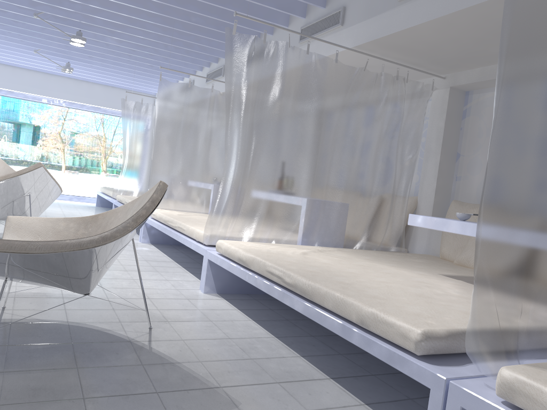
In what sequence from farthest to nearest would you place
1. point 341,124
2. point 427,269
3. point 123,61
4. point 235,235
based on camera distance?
point 123,61
point 341,124
point 235,235
point 427,269

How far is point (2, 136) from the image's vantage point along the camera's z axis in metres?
10.5

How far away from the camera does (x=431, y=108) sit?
433cm

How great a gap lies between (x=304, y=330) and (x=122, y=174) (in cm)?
538

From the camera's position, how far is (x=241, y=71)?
3351 mm

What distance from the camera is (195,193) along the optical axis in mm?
5583

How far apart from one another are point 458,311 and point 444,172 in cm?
258

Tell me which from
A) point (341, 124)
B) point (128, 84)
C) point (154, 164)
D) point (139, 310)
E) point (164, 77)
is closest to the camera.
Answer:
point (139, 310)

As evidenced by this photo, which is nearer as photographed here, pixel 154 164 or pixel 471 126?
pixel 471 126

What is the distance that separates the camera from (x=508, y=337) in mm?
1437

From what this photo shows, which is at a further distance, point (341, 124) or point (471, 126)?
point (471, 126)

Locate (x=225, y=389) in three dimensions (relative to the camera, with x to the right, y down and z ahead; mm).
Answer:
(-184, 712, 1827)

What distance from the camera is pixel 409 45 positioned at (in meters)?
3.59

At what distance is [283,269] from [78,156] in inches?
399

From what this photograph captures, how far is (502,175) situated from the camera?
4.74 feet

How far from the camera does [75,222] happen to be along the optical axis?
260 centimetres

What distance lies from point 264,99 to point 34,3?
11.7 feet

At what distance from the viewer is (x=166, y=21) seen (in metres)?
5.33

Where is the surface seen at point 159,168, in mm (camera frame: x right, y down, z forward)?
(-1296, -410, 5382)

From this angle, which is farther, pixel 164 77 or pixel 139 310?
pixel 164 77

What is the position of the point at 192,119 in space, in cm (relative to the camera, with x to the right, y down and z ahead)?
(-94, -99, 551)

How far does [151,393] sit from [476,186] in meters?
3.30

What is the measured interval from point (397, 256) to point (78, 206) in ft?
22.4
